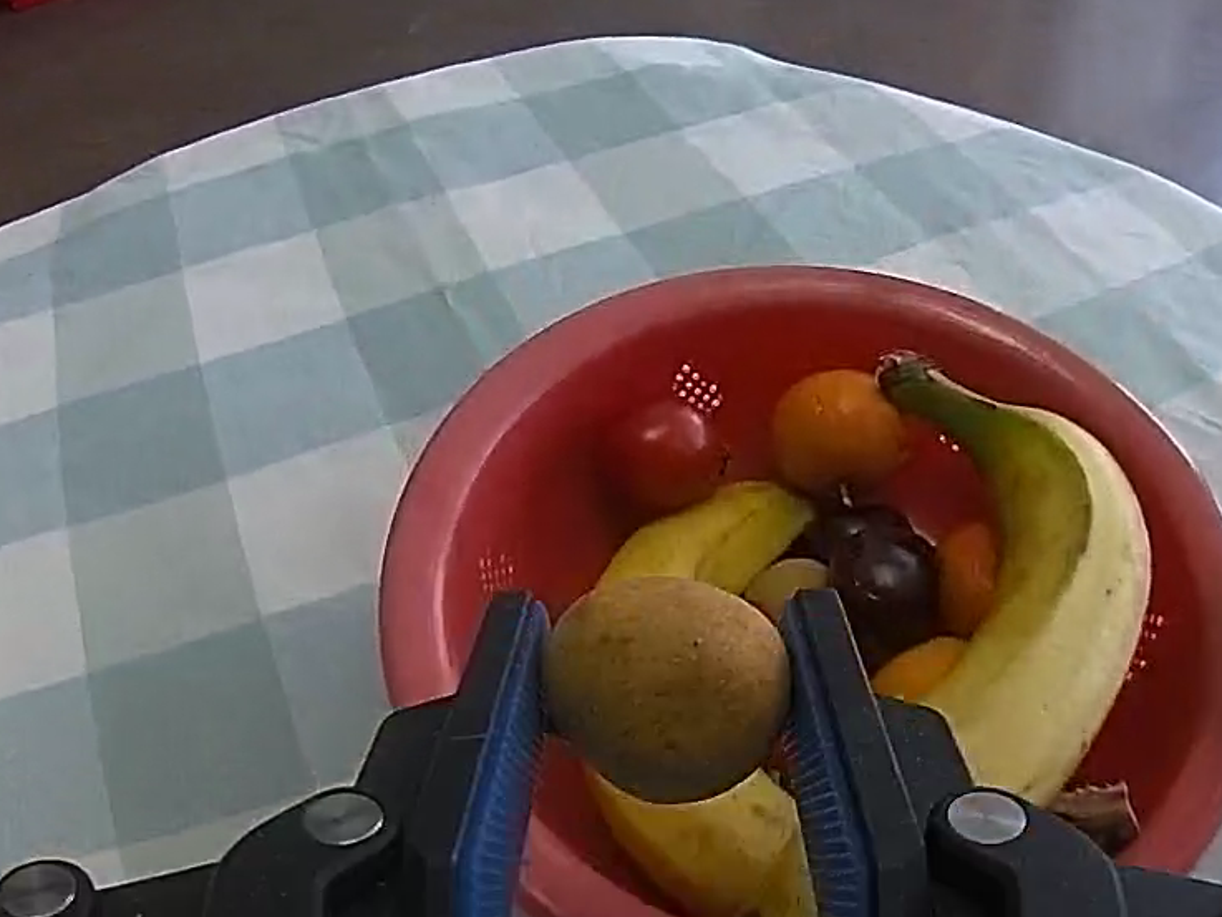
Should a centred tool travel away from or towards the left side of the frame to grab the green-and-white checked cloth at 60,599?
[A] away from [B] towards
B
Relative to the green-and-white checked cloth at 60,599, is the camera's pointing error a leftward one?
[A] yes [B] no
B
